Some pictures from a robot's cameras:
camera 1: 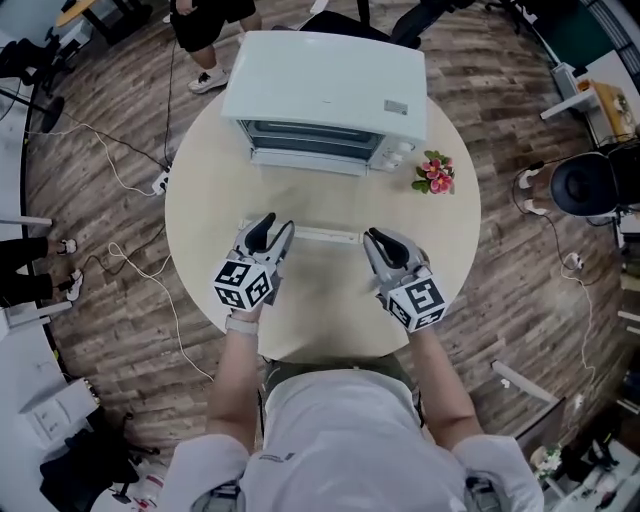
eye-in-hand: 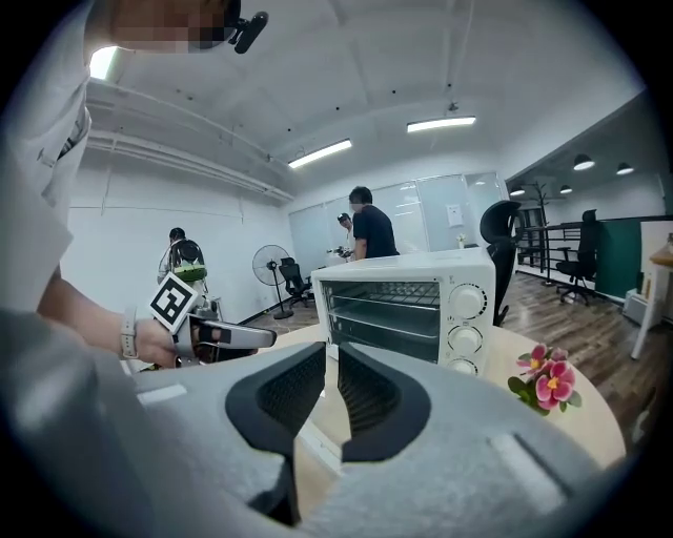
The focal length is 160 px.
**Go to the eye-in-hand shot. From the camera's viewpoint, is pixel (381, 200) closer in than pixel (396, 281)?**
No.

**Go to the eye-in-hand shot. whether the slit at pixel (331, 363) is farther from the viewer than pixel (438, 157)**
No.

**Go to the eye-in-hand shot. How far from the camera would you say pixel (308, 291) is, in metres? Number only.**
3.68

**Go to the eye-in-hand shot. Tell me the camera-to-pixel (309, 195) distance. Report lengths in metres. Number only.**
3.98

